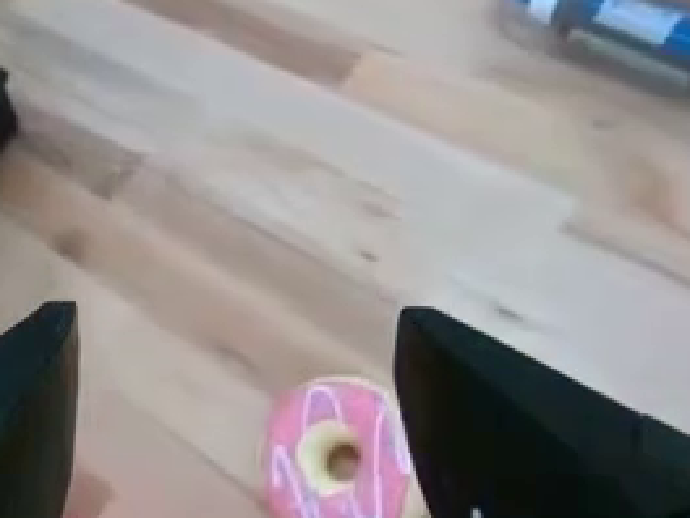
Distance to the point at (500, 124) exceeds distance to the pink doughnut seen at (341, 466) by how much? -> 81 mm
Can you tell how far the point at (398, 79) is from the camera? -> 524 mm
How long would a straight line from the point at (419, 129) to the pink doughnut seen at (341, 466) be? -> 199 mm
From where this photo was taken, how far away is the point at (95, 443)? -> 459 mm
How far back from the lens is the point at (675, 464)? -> 74 mm
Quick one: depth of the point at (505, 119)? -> 503 mm
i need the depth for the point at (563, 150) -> 491 mm
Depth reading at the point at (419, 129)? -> 508 mm
